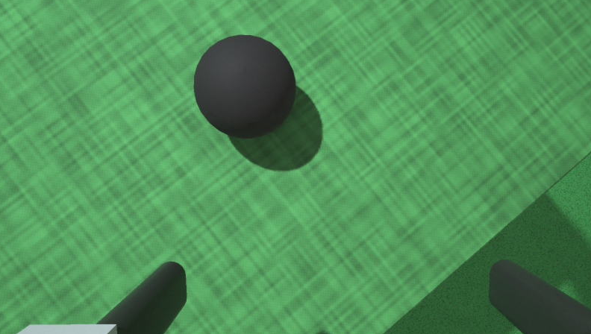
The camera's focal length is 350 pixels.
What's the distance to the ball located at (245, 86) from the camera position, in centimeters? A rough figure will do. 20
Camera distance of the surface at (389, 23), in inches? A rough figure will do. 11
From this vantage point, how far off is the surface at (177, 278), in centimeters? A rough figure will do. 12
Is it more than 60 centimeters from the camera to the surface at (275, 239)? no
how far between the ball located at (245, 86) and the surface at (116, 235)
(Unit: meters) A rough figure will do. 0.15
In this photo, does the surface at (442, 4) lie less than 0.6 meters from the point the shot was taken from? yes
